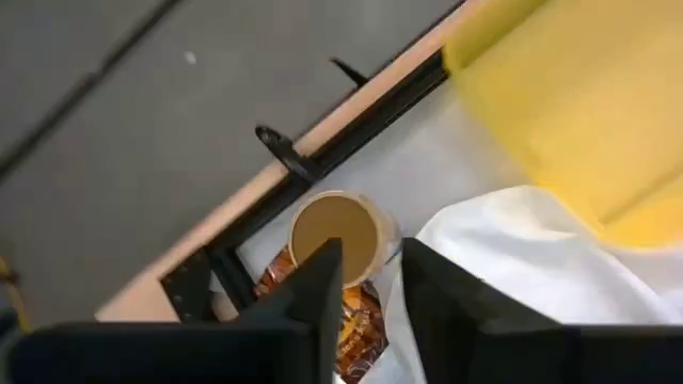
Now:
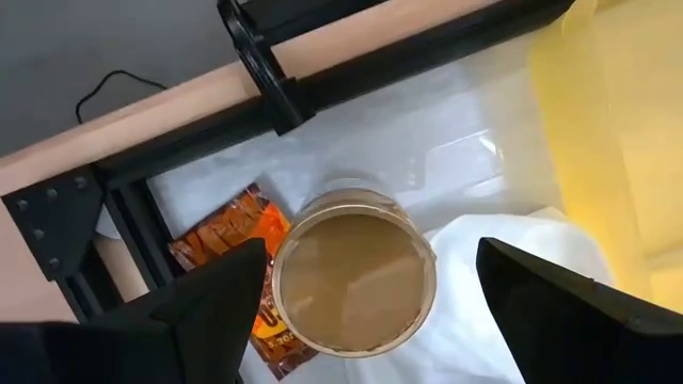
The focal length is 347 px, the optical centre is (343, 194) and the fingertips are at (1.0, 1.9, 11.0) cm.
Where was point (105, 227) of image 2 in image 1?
[213, 285]
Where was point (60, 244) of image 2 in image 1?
[190, 303]
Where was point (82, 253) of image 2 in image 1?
[203, 306]
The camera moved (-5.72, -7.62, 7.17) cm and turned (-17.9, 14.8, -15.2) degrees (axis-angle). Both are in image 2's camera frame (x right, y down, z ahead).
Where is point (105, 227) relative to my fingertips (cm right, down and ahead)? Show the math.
Match in image 1: (213, 285)
Lens distortion: small
Corrected for the turn = (213, 285) rotated by (17.9, -14.8, 15.2) degrees = (93, 125)
Shift in y = 125 − 227 = -102 px
Pixels from centre = 125 − 194 = -69 px
Depth = (focal length × move down − pixels from centre × move ahead) ÷ shift = (347 × (-7.62) − (-69) × 7.17) ÷ (-102) = (-2644.14 − (-494.73)) ÷ (-102) = -2149.41 ÷ (-102) = 21.1 cm
Right of the camera ≈ -14.7 cm
Down from the camera ≈ 2.0 cm
From the fingertips = (right, down, depth) − fingertips = (-14.7, 2.0, 21.1) − (1.0, 1.9, 11.0) = (-15.7, 0.1, 10.1) cm
If I closed now, would that point be between the fingertips? no
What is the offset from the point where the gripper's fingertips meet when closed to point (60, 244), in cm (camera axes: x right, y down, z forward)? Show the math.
Match in image 1: (190, 303)
Lens distortion: small
Corrected for the turn = (190, 303) rotated by (17.9, -14.8, 15.2) degrees = (61, 138)
Shift in y = 138 − 244 = -106 px
Pixels from centre = 138 − 194 = -56 px
Depth = (focal length × move down − pixels from centre × move ahead) ÷ shift = (347 × (-7.62) − (-56) × 7.17) ÷ (-106) = (-2644.14 − (-401.52)) ÷ (-106) = -2242.62 ÷ (-106) = 21.2 cm
Right of the camera ≈ -17.6 cm
Down from the camera ≈ 3.1 cm
From the fingertips = (right, down, depth) − fingertips = (-17.6, 3.1, 21.2) − (1.0, 1.9, 11.0) = (-18.6, 1.2, 10.2) cm
If I closed now, would that point be between the fingertips? no
